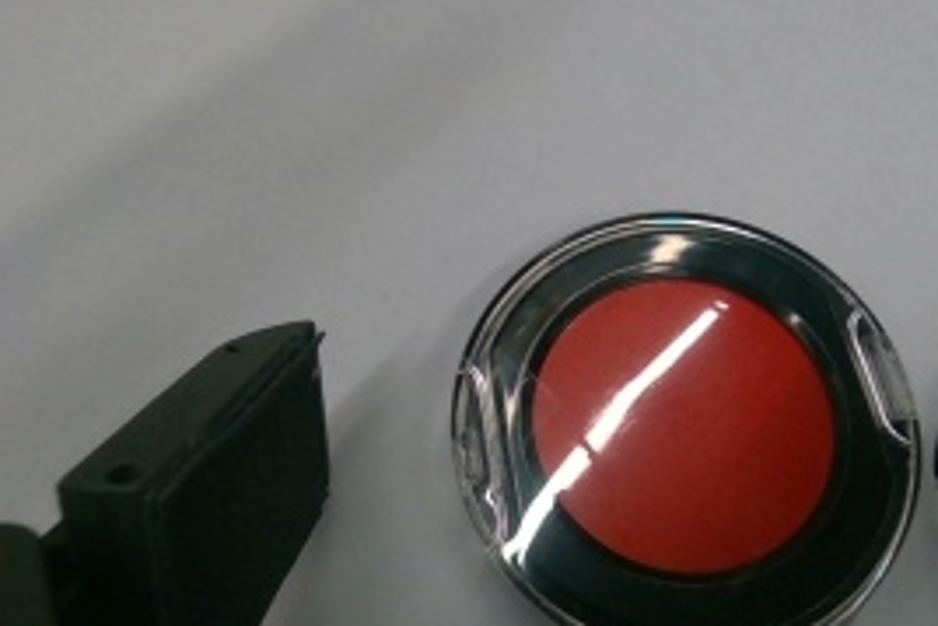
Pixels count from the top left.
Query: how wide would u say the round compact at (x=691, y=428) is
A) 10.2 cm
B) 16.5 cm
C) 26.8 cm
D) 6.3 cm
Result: D
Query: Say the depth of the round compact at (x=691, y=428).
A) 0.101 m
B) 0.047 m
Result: A
